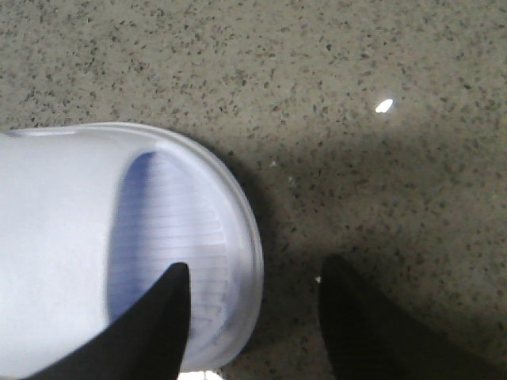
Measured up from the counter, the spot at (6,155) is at 0.045 metres.
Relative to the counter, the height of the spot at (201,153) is 0.022 metres.
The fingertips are 0.043 metres off the counter.
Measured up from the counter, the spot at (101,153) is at 0.036 metres.
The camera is 0.163 metres above the counter.
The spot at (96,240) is 0.042 metres above the counter.
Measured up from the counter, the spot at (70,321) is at 0.043 metres.
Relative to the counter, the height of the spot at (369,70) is 0.000 metres.
